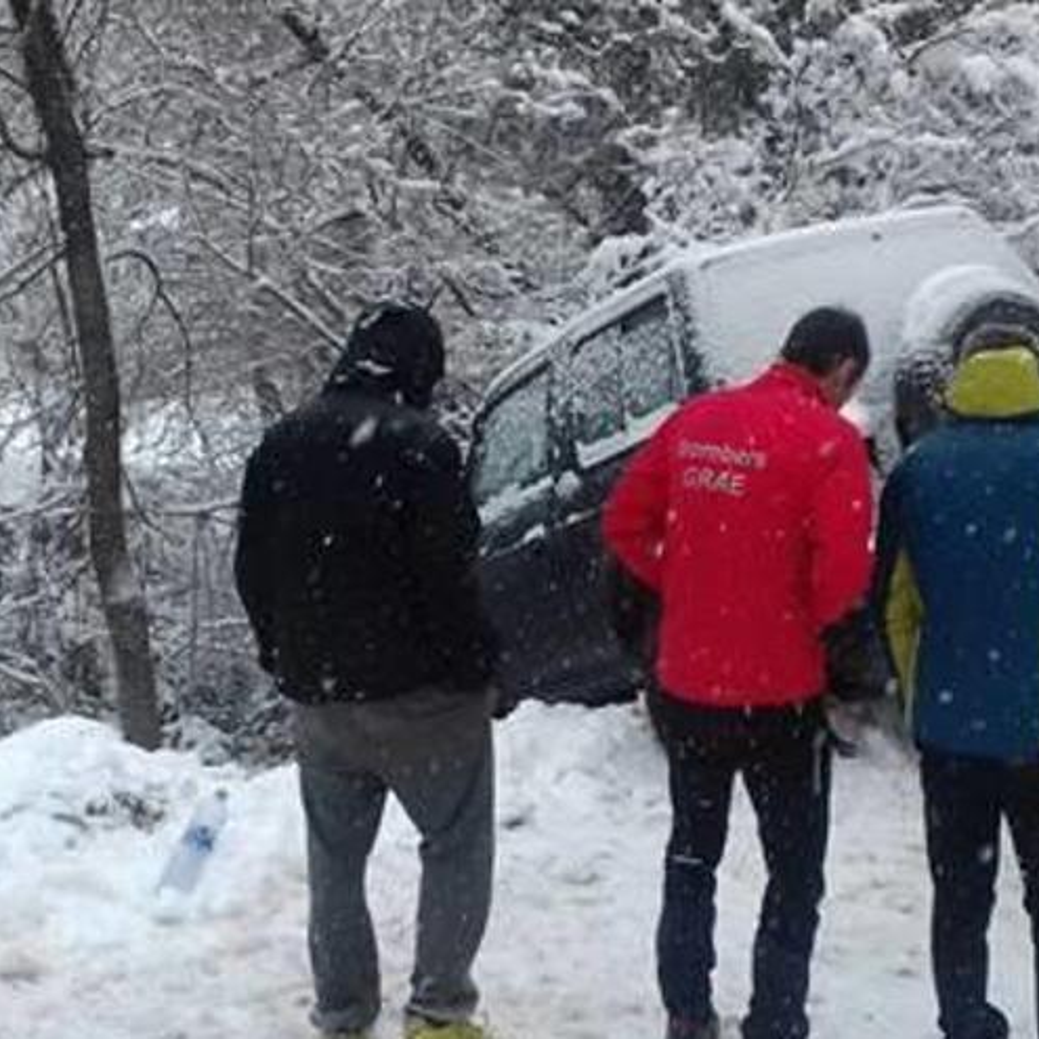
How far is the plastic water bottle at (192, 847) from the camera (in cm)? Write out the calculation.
Opposite edges: (225, 788), (172, 893)
Real size ≈ 33.5 cm
Apparent size = √((225 - 172)² + (893 - 788)²) = 118 px
Focal length ≈ 2070 px
Depth = focal length × real size / apparent size = 2070 × 33.5 / 118 = 587.7 cm
